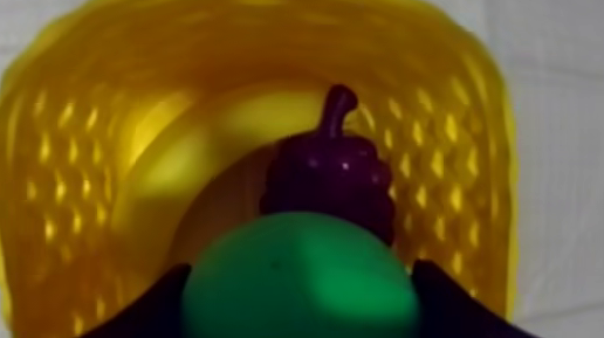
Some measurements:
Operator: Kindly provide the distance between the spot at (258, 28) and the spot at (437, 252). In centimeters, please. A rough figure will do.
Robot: 12 centimeters
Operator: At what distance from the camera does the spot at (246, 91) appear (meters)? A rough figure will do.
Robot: 0.20 meters
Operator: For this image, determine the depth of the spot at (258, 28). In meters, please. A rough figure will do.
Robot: 0.17 meters
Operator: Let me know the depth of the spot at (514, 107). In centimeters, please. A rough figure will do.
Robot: 26 centimeters
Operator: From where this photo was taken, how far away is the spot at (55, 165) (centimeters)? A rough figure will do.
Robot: 15 centimeters
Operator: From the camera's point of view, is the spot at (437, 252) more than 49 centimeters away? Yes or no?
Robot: No
